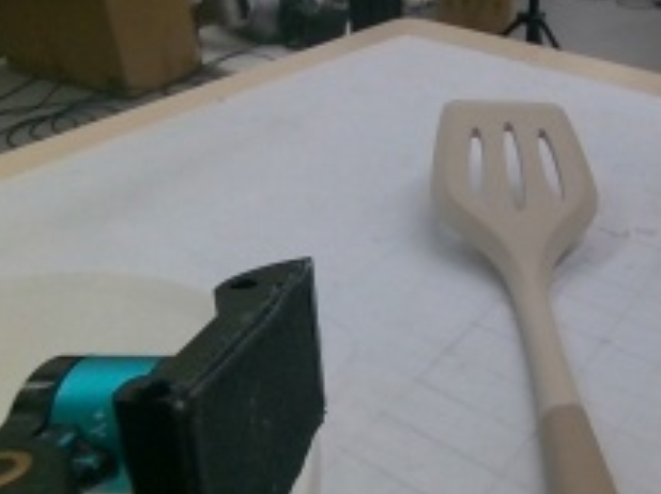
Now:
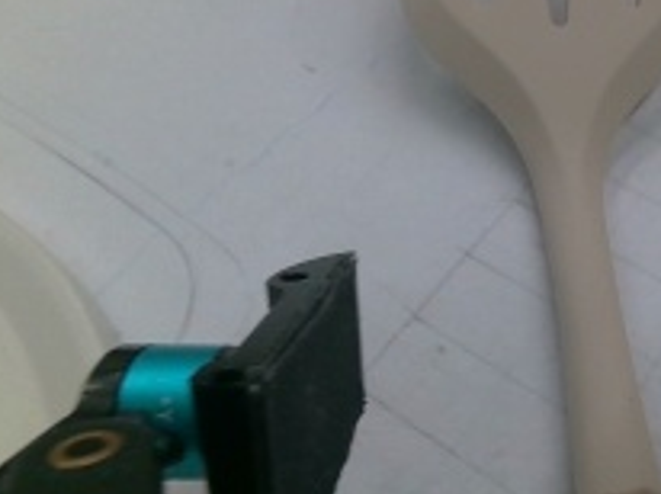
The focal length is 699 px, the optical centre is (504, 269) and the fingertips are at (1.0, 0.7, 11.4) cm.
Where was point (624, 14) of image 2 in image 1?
[555, 204]
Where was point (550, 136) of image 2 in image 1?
[517, 261]
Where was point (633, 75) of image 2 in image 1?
[562, 234]
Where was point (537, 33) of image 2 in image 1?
[507, 214]
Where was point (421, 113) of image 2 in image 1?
[442, 260]
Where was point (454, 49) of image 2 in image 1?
[461, 222]
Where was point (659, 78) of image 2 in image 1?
[578, 236]
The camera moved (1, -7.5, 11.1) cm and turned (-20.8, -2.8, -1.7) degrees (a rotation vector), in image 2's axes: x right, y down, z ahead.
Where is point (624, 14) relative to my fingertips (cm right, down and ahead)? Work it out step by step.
Match in image 1: (555, 204)
Lens distortion: small
With the camera's turn undone = (555, 204) rotated by (20.8, 2.8, 1.7) degrees = (604, -72)
Disparity in y = -72 − 14 = -86 px
Pixels from centre = -72 − 269 = -341 px
Depth = (focal length × move down − pixels from centre × move ahead) / disparity = (699 × (-7.5) − (-341) × 11.1) / (-86) = (-5242.5 − (-3785.1)) / (-86) = -1457.4 / (-86) = 16.9 cm
Right of the camera = (x − centre x) × depth / focal length = (624 − 504) × 16.9 / 699 = 2.9 cm
Down from the camera = (y − centre y) × depth / focal length = (14 − 269) × 16.9 / 699 = -6.2 cm
From the fingertips = (right, down, depth) − fingertips = (2.9, -6.2, 16.9) − (1.0, 0.7, 11.4) = (1.9, -6.9, 5.5) cm
If I closed now, would that point be between the fingertips? no
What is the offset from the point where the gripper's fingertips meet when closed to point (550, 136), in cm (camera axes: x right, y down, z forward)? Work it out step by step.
Match in image 1: (517, 261)
Lens distortion: small
With the camera's turn undone = (517, 261) rotated by (20.8, 2.8, 1.7) degrees = (558, -5)
Disparity in y = -5 − 136 = -141 px
Pixels from centre = -5 − 269 = -274 px
Depth = (focal length × move down − pixels from centre × move ahead) / disparity = (699 × (-7.5) − (-274) × 11.1) / (-141) = (-5242.5 − (-3041.4)) / (-141) = -2201.1 / (-141) = 15.6 cm
Right of the camera = (x − centre x) × depth / focal length = (550 − 504) × 15.6 / 699 = 1.0 cm
Down from the camera = (y − centre y) × depth / focal length = (136 − 269) × 15.6 / 699 = -3.0 cm
From the fingertips = (right, down, depth) − fingertips = (1.0, -3.0, 15.6) − (1.0, 0.7, 11.4) = (0.0, -3.7, 4.2) cm
If I closed now, would that point be between the fingertips? no
